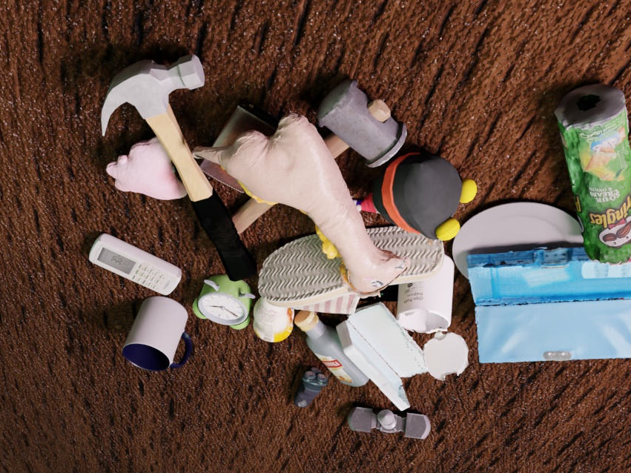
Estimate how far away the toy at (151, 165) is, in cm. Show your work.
Opposite edges: (137, 142), (170, 200)
True size ≈ 8.6 cm
Apparent size = sqrt((170 - 137)^2 + (200 - 142)^2) = 67 px
Focal length ≈ 680 px
Depth = focal length * true size / apparent size = 680 * 8.6 / 67 = 87.3 cm
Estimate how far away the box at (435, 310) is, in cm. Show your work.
Opposite edges: (444, 256), (462, 372)
True size ≈ 16.2 cm
Apparent size = sqrt((462 - 444)^2 + (372 - 256)^2) = 117 px
Depth = focal length * true size / apparent size = 680 * 16.2 / 117 = 94.2 cm
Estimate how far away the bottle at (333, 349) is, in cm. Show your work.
Opposite edges: (303, 310), (354, 386)
True size ≈ 15.0 cm
Apparent size = sqrt((354 - 303)^2 + (386 - 310)^2) = 92 px
Depth = focal length * true size / apparent size = 680 * 15.0 / 92 = 110.9 cm
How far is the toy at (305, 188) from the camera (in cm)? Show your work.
Opposite edges: (243, 133), (405, 270)
True size ≈ 25.5 cm
Apparent size = sqrt((405 - 243)^2 + (270 - 133)^2) = 212 px
Depth = focal length * true size / apparent size = 680 * 25.5 / 212 = 81.8 cm
